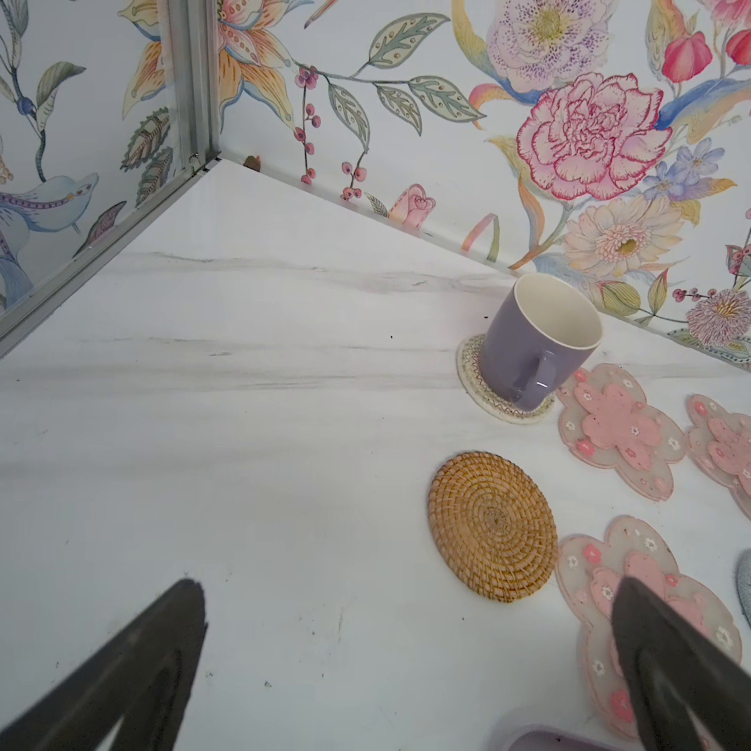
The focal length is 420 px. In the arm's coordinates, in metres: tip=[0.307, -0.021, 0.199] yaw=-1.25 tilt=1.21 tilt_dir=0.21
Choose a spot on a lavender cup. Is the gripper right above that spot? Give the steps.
Lavender cup: at (517, 363)
Going straight down, the gripper lands at: (305, 703)
Gap right in the image ≈ 0.140 m
Gap up in the image ≈ 0.218 m
Image right, in the arm's axes = (cos(yaw), sin(yaw)) = (cos(-1.25), sin(-1.25)) = (0.315, -0.949)
Image up, in the arm's axes = (-sin(yaw), cos(yaw)) = (0.949, 0.315)
Move = gap right · image right + gap up · image up = 0.140 · (0.315, -0.949) + 0.218 · (0.949, 0.315) = (0.251, -0.064) m
New position = tip + move = (0.307, -0.021) + (0.251, -0.064) = (0.558, -0.085) m
Length of the move = √(0.251² + (-0.064)²) = 0.259 m
Lined up (within 0.02 m)? 0.259 ≥ 0.02, so no
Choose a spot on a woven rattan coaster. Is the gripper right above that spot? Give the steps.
Woven rattan coaster: at (487, 507)
Going straight down, the gripper lands at: (305, 703)
Gap right in the image ≈ 0.123 m
Gap up in the image ≈ 0.117 m
Image right, in the arm's axes = (cos(yaw), sin(yaw)) = (cos(-1.25), sin(-1.25)) = (0.315, -0.949)
Image up, in the arm's axes = (-sin(yaw), cos(yaw)) = (0.949, 0.315)
Move = gap right · image right + gap up · image up = 0.123 · (0.315, -0.949) + 0.117 · (0.949, 0.315) = (0.150, -0.080) m
New position = tip + move = (0.307, -0.021) + (0.150, -0.080) = (0.457, -0.101) m
Length of the move = √(0.150² + (-0.080)²) = 0.170 m
Lined up (within 0.02 m)? 0.170 ≥ 0.02, so no
